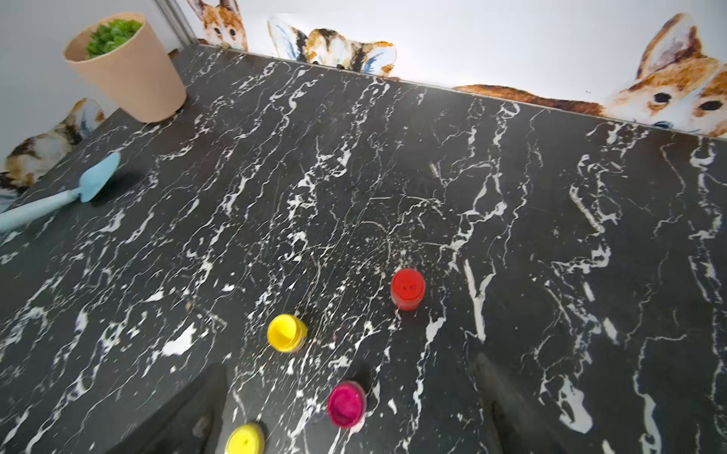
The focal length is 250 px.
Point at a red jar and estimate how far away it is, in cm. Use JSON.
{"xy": [407, 289], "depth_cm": 25.0}
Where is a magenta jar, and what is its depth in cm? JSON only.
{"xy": [346, 403], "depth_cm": 21.9}
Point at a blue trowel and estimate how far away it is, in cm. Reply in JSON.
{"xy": [98, 181], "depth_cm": 42.0}
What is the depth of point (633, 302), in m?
0.25
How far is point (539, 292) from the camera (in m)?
0.27
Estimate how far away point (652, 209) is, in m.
0.29
